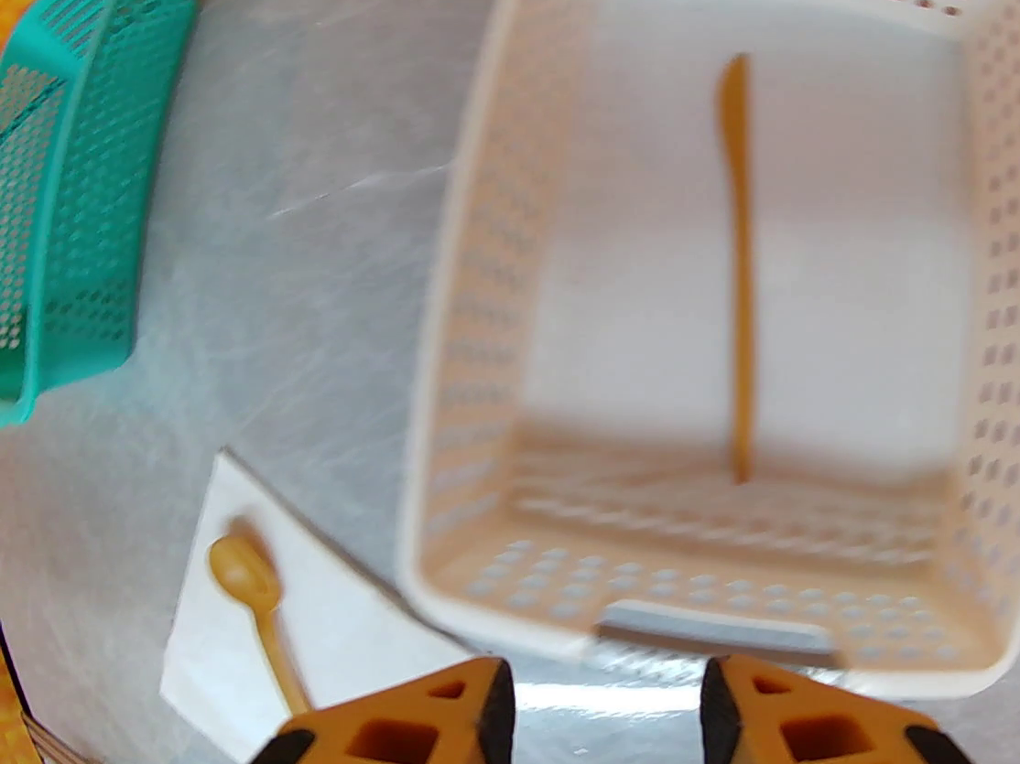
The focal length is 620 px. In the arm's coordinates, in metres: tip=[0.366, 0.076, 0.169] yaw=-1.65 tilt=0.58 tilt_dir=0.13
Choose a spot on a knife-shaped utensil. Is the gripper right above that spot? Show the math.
Knife-shaped utensil: at (737, 259)
Spot straight below the gripper: (655, 510)
Gap right in the picture: about 0.037 m
Gap up in the picture: about 0.103 m
Picture right, in the arm's axes = (cos(yaw), sin(yaw)) = (cos(-1.65), sin(-1.65)) = (-0.079, -0.997)
Picture up, in the arm's axes = (-sin(yaw), cos(yaw)) = (0.997, -0.079)
Move = gap right * picture right + gap up * picture up = 0.037 * (-0.079, -0.997) + 0.103 * (0.997, -0.079) = (0.100, -0.045) m
Goal = tip + move = (0.366, 0.076) + (0.100, -0.045) = (0.466, 0.031) m
Distance to move = sqrt(0.100^2 + (-0.045)^2) = 0.110 m
Lined up (within 0.02 m)? 0.110 >= 0.02, so no
